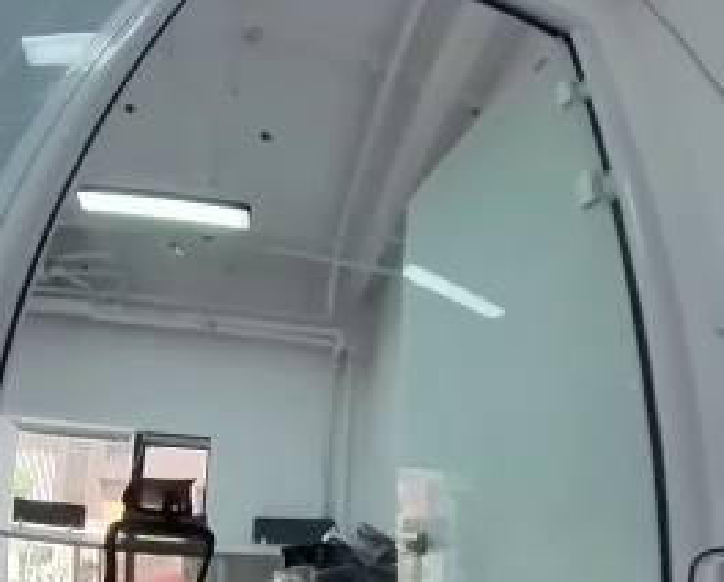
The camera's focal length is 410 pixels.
<question>How distant is the spot at (377, 237) from the spot at (360, 542)?
(A) 2.40 m
(B) 1.28 m</question>
<answer>(A)</answer>
<question>How much distance lies between the spot at (445, 262) and the spot at (196, 451), point to point?
(A) 0.87 m
(B) 0.42 m
(C) 1.81 m
(D) 3.73 m</question>
<answer>(D)</answer>
<question>Is the spot at (549, 237) or is the spot at (445, 262) the farther one from the camera?
(A) the spot at (445, 262)
(B) the spot at (549, 237)</question>
<answer>(A)</answer>
<question>What is the distance between the camera and the spot at (261, 273)?
(A) 4.77 m
(B) 17.43 m
(C) 7.35 m
(D) 11.32 m</question>
<answer>(A)</answer>
<question>How far would I have to move to get from the spot at (272, 396) to the spot at (549, 237) in a straight line?
(A) 3.90 m
(B) 15.68 m
(C) 1.95 m
(D) 7.82 m</question>
<answer>(A)</answer>
<question>camera to the spot at (377, 237) longer than camera to the spot at (272, 396)?
(A) Yes
(B) No</question>
<answer>(B)</answer>
<question>In this picture, how far from the camera is the spot at (196, 451)?
(A) 2.59 m
(B) 6.34 m
(C) 4.05 m</question>
<answer>(C)</answer>
<question>Find the distance between the spot at (360, 542) and the camera.
(A) 2.07 m
(B) 4.41 m
(C) 0.97 m</question>
<answer>(A)</answer>
